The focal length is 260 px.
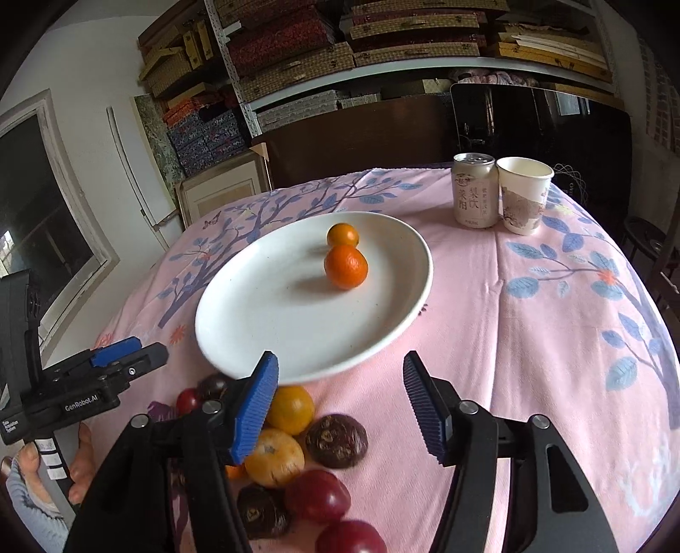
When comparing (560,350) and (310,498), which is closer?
(310,498)

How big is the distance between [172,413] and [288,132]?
3.909ft

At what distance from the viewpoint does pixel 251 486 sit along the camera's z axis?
0.429 feet

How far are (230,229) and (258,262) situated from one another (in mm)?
216

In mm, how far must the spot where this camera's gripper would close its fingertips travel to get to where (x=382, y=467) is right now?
85

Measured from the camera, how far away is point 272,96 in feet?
3.043

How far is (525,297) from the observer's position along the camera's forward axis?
201mm

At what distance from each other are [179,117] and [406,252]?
1.644 meters

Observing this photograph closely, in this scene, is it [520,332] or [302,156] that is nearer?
[520,332]

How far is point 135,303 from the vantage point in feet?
1.282

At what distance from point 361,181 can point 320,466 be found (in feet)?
1.595

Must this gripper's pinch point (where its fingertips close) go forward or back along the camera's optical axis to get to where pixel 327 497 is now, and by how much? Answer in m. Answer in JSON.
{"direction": "back", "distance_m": 0.019}

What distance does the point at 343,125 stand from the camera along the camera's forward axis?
0.969 m

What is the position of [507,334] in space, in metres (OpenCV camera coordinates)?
(0.137, 0.037, 0.184)

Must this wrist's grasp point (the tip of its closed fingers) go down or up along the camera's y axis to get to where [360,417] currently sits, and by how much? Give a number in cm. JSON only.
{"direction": "down", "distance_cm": 5.6}

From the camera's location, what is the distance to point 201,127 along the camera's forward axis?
112.1cm

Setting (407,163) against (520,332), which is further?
(407,163)

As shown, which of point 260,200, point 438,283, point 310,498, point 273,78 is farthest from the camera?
point 273,78

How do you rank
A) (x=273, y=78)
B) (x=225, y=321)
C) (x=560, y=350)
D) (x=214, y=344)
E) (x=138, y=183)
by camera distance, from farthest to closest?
(x=138, y=183)
(x=273, y=78)
(x=225, y=321)
(x=214, y=344)
(x=560, y=350)

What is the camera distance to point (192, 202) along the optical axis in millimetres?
1268

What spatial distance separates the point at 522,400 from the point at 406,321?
107mm

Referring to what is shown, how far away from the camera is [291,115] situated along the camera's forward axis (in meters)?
1.017

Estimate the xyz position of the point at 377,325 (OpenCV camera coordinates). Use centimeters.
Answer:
(3.1, 3.1, 22.4)

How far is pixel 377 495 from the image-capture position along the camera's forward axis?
12.8cm

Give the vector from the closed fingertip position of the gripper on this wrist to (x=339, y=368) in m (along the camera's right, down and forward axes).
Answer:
(-0.003, 0.016, 0.040)

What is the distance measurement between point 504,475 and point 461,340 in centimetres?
11.5

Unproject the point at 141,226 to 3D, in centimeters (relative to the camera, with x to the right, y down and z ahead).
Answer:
(-111.5, -35.4, 111.2)
